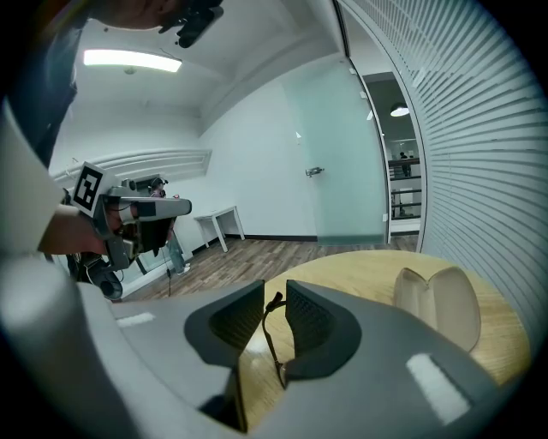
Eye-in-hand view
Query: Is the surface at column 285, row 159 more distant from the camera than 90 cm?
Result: Yep.
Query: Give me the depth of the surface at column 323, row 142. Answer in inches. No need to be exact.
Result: 52 in.
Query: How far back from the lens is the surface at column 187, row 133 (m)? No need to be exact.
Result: 2.22 m.
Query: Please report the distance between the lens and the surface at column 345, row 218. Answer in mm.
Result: 1488 mm.
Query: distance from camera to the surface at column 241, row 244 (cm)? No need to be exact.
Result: 237 cm.
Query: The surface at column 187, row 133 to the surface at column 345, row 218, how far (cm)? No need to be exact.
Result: 341 cm.
